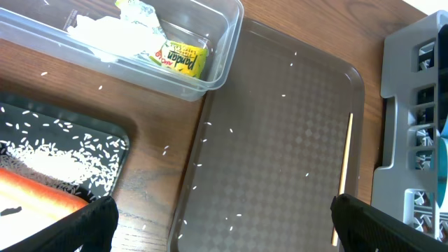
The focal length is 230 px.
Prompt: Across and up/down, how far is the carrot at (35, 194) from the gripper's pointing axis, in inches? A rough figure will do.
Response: 8 inches left, 4 inches down

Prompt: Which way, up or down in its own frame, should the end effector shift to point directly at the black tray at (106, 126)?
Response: Down

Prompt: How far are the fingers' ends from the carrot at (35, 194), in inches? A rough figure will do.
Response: 10 inches

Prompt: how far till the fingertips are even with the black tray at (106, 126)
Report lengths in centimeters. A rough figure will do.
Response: 20 centimeters

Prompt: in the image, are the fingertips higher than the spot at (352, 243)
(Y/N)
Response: Y

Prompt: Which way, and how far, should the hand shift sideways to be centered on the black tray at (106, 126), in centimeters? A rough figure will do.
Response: 16 centimeters left

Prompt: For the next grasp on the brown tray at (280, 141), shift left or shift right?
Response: Right

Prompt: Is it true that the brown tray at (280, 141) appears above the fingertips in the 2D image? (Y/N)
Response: Y

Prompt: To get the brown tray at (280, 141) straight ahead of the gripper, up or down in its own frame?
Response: Down

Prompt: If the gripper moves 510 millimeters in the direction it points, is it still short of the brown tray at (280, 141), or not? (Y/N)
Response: N

